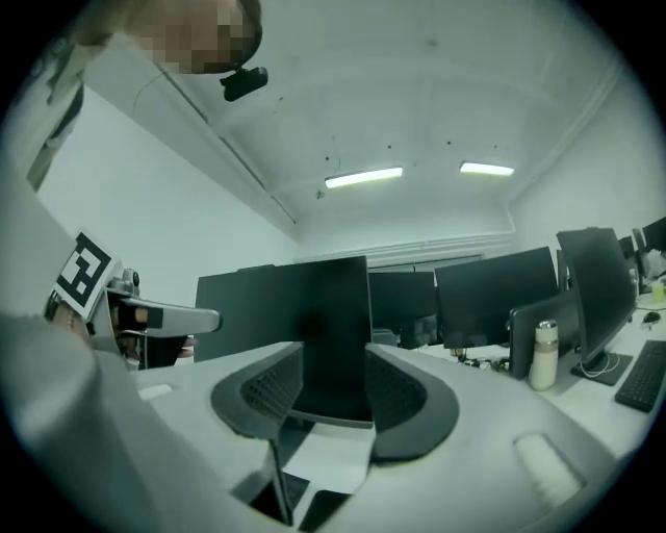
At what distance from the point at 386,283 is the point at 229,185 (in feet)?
8.454

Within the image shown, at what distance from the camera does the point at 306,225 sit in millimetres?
3774

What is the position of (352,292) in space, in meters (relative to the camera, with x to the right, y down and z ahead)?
(0.034, 0.045, 0.276)

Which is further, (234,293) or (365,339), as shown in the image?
(234,293)

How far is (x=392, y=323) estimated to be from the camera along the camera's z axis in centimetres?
67.2

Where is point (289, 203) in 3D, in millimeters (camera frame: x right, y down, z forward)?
(-1004, -1465, 3421)

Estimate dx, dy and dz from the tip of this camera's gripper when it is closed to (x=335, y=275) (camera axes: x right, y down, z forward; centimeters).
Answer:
(1.1, -3.7, 18.6)

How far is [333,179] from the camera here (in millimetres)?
2167

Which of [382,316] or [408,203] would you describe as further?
[408,203]

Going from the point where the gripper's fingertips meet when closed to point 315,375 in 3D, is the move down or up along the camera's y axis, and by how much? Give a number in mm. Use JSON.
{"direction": "down", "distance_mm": 148}

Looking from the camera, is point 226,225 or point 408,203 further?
point 408,203

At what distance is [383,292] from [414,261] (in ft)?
9.677

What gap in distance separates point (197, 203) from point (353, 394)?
6.405 feet

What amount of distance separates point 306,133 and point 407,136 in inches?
61.19

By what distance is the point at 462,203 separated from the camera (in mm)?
2787

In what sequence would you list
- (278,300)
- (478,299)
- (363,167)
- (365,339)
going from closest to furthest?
(365,339) < (278,300) < (478,299) < (363,167)

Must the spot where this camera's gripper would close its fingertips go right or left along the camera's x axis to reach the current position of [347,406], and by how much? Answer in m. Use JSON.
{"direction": "right", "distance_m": 0.032}

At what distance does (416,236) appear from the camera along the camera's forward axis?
2.971 meters

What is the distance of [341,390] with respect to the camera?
23.7cm

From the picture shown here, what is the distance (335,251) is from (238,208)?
2011 mm

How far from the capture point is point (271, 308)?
1.034ft

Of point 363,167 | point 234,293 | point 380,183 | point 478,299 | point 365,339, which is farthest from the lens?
point 380,183

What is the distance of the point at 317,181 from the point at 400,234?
1.944 metres

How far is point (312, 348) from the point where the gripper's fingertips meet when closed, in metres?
0.194

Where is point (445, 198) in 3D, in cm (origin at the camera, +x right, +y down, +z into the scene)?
(251.9, -153.7, 291.9)

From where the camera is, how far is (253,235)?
213.9cm

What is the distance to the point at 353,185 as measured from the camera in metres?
2.951
